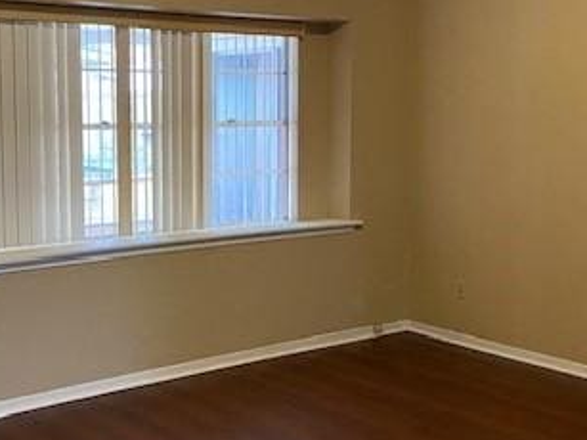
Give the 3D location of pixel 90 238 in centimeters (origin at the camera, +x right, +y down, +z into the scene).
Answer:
(-103, 9, 450)

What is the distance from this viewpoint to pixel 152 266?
180 inches

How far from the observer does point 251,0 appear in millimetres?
4749

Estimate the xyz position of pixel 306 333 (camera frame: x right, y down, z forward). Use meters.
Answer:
(0.07, 0.66, 5.25)

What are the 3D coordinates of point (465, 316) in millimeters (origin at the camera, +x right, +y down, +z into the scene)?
(1024, 574, 5403)

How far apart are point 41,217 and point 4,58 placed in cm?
78

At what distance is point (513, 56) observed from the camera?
4.95m

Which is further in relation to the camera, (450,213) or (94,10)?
(450,213)

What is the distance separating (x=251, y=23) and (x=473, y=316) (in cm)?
215

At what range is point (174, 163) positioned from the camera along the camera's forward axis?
4.78 meters

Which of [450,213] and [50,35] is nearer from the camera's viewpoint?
[50,35]

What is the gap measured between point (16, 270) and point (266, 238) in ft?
4.82

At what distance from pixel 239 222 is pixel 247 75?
0.85 meters

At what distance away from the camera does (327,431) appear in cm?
397

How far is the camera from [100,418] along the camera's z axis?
406 centimetres

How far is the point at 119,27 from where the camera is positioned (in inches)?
175

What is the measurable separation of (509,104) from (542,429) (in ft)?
6.06

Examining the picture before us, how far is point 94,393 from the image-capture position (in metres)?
4.37

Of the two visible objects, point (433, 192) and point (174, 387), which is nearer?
point (174, 387)

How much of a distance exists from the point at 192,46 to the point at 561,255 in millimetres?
2277

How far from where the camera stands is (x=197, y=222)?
16.1ft
